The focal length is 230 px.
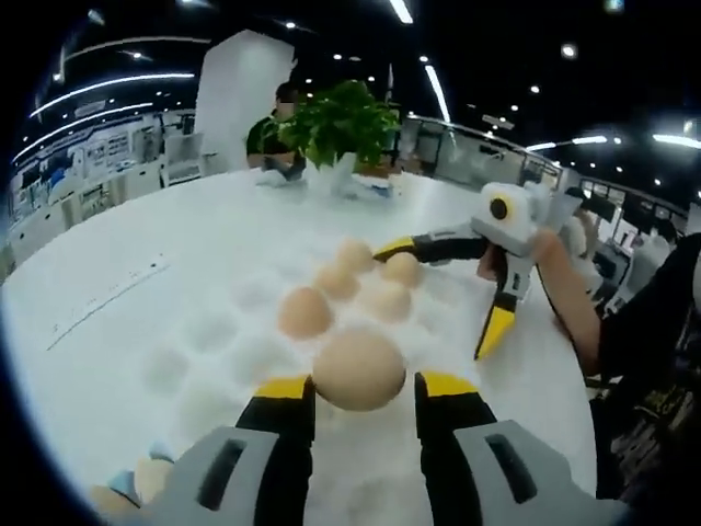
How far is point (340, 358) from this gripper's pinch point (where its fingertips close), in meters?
0.027

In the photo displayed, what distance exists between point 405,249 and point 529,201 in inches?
5.89

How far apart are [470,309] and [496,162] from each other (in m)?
5.969

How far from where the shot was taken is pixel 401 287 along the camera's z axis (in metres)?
0.207

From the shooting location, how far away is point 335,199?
0.614 metres

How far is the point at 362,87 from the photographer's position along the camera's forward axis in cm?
46.5

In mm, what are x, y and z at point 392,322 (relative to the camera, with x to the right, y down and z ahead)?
(27, 46, 187)

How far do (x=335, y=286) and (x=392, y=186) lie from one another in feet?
1.687

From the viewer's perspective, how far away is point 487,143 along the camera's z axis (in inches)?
172.74

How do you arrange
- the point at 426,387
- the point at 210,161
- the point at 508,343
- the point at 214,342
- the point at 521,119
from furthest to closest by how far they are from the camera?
the point at 521,119, the point at 210,161, the point at 508,343, the point at 214,342, the point at 426,387

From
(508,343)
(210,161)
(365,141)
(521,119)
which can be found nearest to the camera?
(508,343)

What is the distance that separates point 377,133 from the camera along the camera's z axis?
1.799ft

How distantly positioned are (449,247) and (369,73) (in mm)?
4957

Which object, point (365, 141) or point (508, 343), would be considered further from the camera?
point (365, 141)

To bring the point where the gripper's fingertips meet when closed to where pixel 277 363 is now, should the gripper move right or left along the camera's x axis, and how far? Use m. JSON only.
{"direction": "left", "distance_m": 0.051}

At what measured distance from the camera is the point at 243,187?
63.2cm

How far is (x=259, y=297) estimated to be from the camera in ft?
0.614

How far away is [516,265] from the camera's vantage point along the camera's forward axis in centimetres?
19.8

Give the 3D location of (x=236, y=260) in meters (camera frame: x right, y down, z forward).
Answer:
(-0.169, -0.009, 0.287)

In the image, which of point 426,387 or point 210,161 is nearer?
point 426,387

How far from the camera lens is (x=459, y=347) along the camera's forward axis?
0.171 metres

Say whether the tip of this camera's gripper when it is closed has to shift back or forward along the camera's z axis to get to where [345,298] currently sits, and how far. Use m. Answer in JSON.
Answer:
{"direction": "forward", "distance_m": 0.079}

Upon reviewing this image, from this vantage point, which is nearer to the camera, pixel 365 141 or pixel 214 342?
pixel 214 342

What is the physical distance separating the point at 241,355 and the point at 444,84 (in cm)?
548.4

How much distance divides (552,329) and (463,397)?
30.9 centimetres

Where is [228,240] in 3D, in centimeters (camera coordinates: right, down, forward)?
(-21.2, -4.3, 33.1)

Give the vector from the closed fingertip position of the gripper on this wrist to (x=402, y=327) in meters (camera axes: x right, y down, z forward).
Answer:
(0.038, -0.001, 0.061)
